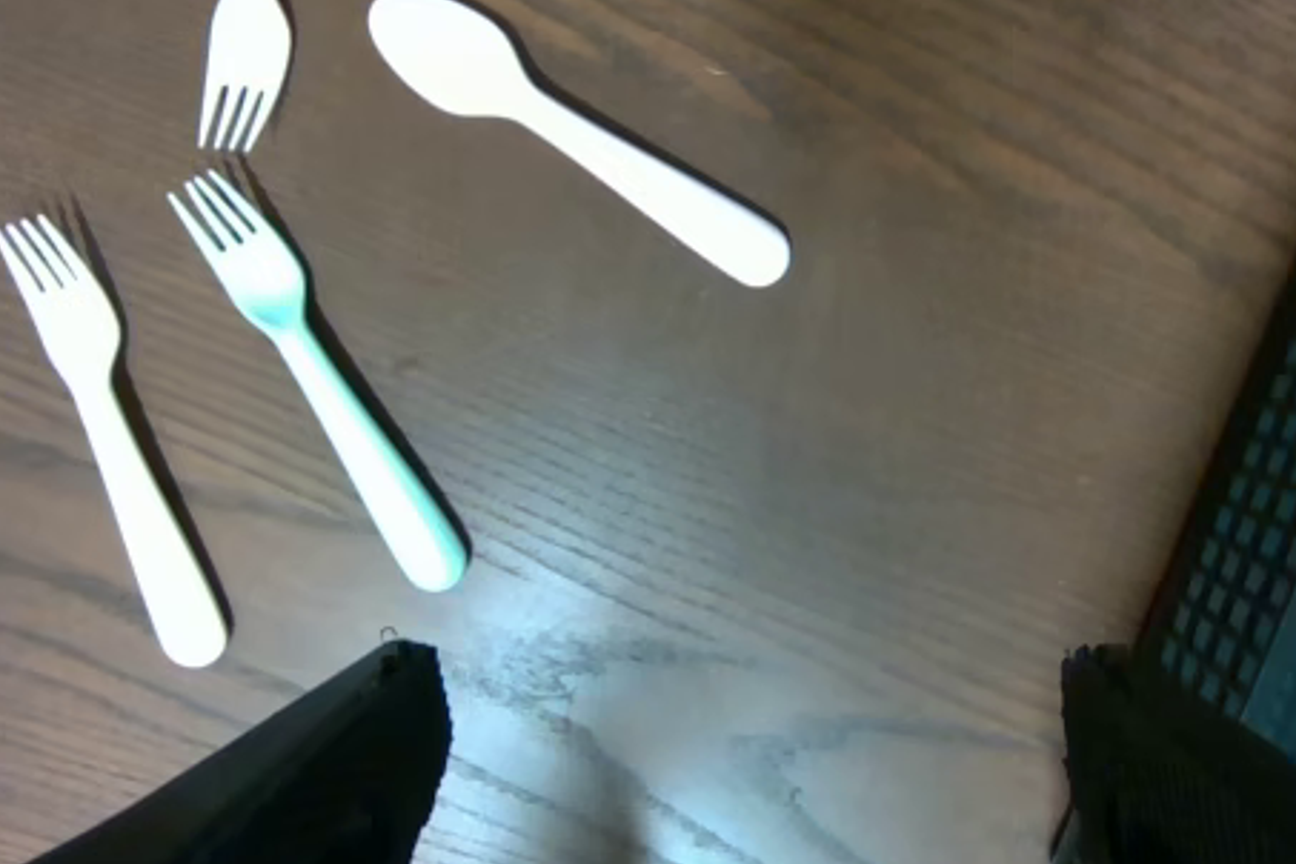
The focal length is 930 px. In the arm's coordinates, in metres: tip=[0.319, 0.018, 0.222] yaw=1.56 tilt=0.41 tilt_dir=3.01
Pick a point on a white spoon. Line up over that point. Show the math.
White spoon: at (442, 44)
Spot straight below the gripper: (706, 427)
Error right in the image: about -0.091 m
Error up in the image: about 0.130 m
Image right, in the arm's axes = (cos(yaw), sin(yaw)) = (cos(1.56), sin(1.56)) = (0.011, 1.000)
Image up, in the arm's axes = (-sin(yaw), cos(yaw)) = (-1.000, 0.011)
Move = error right * image right + error up * image up = -0.091 * (0.011, 1.000) + 0.130 * (-1.000, 0.011) = (-0.131, -0.090) m
Goal = tip + move = (0.319, 0.018) + (-0.131, -0.090) = (0.188, -0.072) m
Length of the move = sqrt((-0.131)^2 + (-0.090)^2) = 0.159 m
Lined up before the move (within 0.02 m)? 0.159 >= 0.02, so no
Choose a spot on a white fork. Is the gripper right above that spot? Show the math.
White fork: at (67, 301)
Spot straight below the gripper: (706, 427)
Error right in the image: about -0.220 m
Error up in the image: about 0.042 m
Image right, in the arm's axes = (cos(yaw), sin(yaw)) = (cos(1.56), sin(1.56)) = (0.011, 1.000)
Image up, in the arm's axes = (-sin(yaw), cos(yaw)) = (-1.000, 0.011)
Move = error right * image right + error up * image up = -0.220 * (0.011, 1.000) + 0.042 * (-1.000, 0.011) = (-0.044, -0.220) m
Goal = tip + move = (0.319, 0.018) + (-0.044, -0.220) = (0.275, -0.202) m
Length of the move = sqrt((-0.044)^2 + (-0.220)^2) = 0.224 m
Lined up (within 0.02 m)? 0.224 >= 0.02, so no
